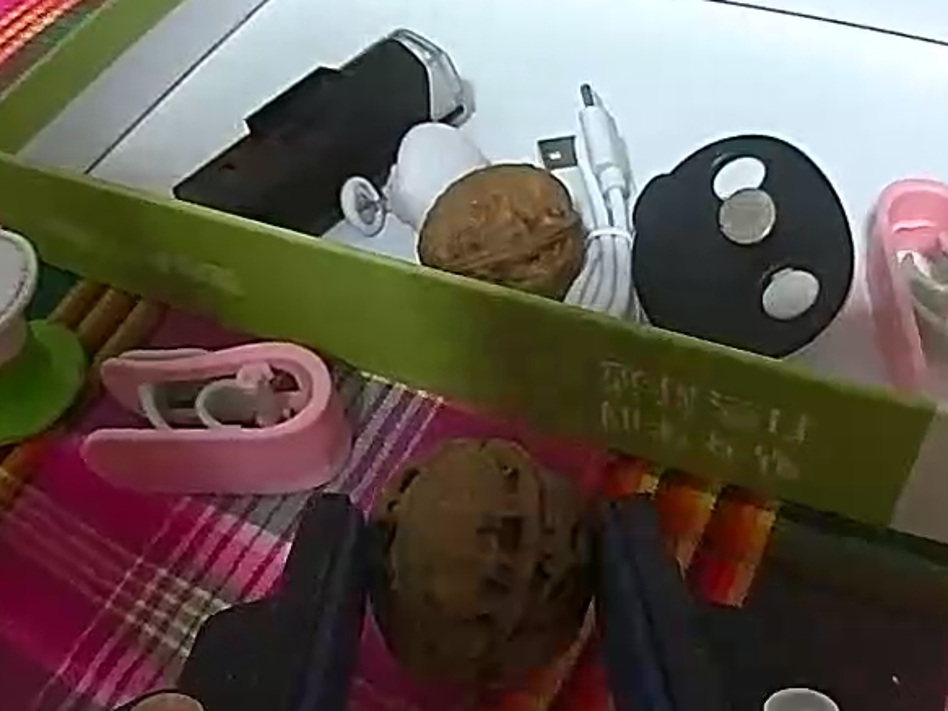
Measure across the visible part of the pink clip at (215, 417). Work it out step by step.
True span: about 2.5 cm
Endpoints: (215, 352), (215, 492)
Apparent span = 492 - 352 = 140 px
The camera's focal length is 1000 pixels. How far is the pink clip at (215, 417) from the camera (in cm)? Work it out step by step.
Depth = focal length * true span / apparent span = 1000 * 2.5 / 140 = 17.9 cm
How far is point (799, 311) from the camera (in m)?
0.166
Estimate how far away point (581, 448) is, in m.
0.172
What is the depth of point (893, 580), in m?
0.146
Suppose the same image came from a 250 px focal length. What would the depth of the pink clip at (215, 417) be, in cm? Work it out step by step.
Depth = focal length * true span / apparent span = 250 * 2.5 / 140 = 4.5 cm
